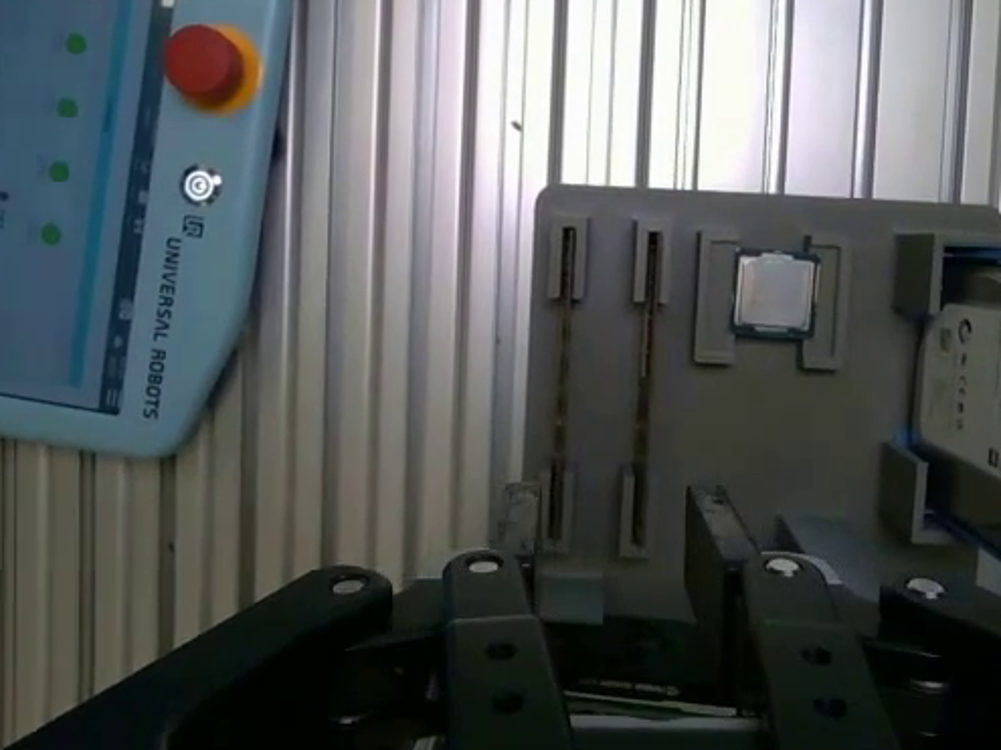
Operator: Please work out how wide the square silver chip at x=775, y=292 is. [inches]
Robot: 1.4 in
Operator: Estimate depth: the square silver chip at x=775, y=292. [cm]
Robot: 34.1 cm
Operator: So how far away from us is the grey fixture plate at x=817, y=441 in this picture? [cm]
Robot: 35.3 cm
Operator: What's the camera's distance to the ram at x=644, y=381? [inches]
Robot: 13.9 in
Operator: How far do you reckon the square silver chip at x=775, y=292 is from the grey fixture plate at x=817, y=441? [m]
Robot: 0.071 m
